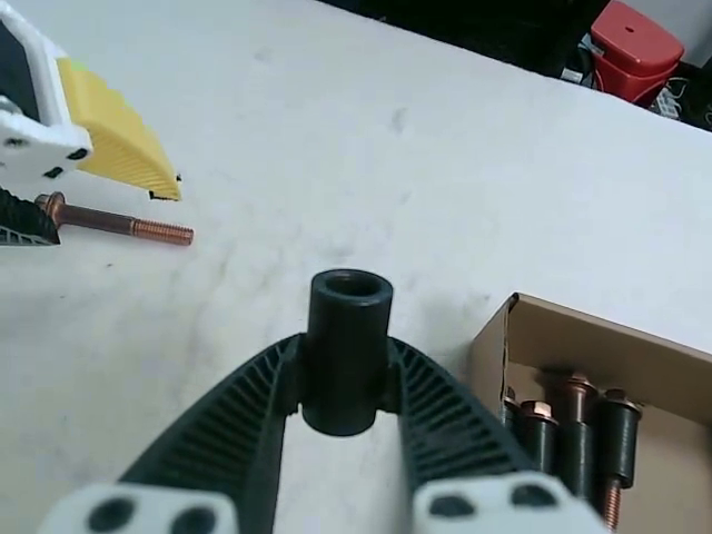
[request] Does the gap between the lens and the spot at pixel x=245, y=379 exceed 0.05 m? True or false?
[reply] true
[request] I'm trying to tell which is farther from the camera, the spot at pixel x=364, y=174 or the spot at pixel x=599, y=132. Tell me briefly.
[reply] The spot at pixel x=599, y=132 lies farther out.
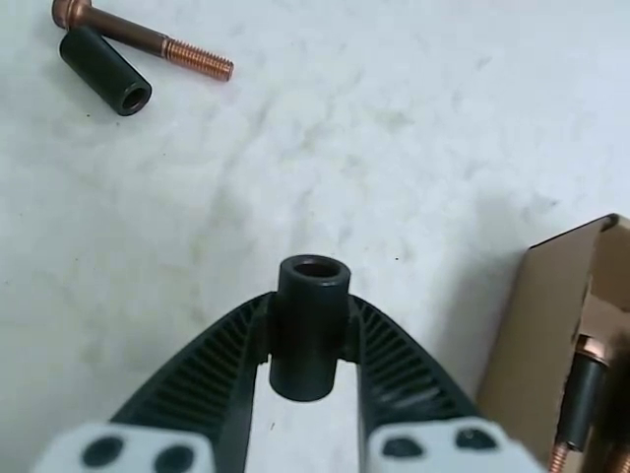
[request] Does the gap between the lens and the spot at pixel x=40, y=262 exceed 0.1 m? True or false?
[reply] true
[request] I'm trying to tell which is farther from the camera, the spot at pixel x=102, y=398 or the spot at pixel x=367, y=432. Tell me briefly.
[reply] The spot at pixel x=102, y=398 lies farther out.
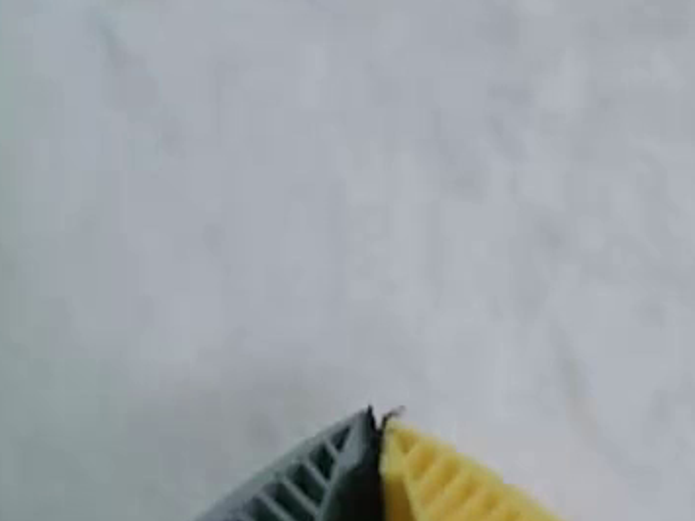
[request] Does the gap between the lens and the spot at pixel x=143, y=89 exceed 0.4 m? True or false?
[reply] false
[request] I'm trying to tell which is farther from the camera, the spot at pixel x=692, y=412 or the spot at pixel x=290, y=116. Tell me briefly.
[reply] The spot at pixel x=290, y=116 lies farther out.
